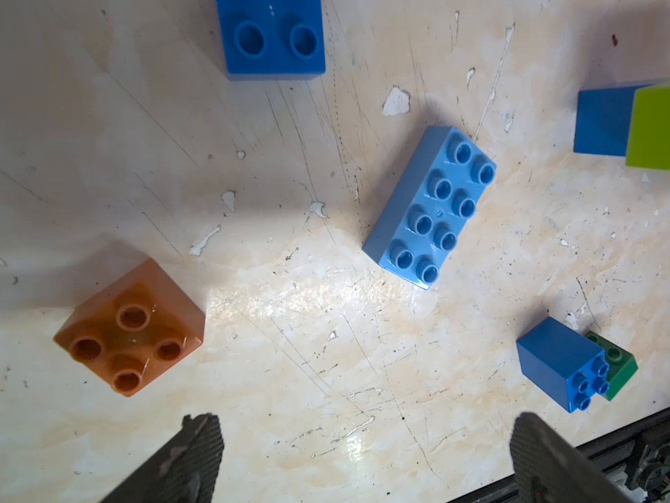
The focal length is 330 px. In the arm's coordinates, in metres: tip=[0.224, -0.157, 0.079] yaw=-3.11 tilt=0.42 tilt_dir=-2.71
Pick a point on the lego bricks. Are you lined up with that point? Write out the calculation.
Lego bricks: pixel (430, 208)
Where the gripper would land: (307, 319)
Offset right in the image ≈ 0.051 m
Offset up in the image ≈ 0.050 m
Image right, in the arm's axes = (cos(yaw), sin(yaw)) = (cos(-3.11), sin(-3.11)) = (-1.000, -0.032)
Image up, in the arm's axes = (-sin(yaw), cos(yaw)) = (0.032, -1.000)
Move = offset right · image right + offset up · image up = 0.051 · (-1.000, -0.032) + 0.050 · (0.032, -1.000) = (-0.049, -0.052) m
Goal = tip + move = (0.224, -0.157) + (-0.049, -0.052) = (0.175, -0.209) m
Length of the move = √((-0.049)² + (-0.052)²) = 0.071 m
Lined up (within 0.02 m)? 0.071 ≥ 0.02, so no
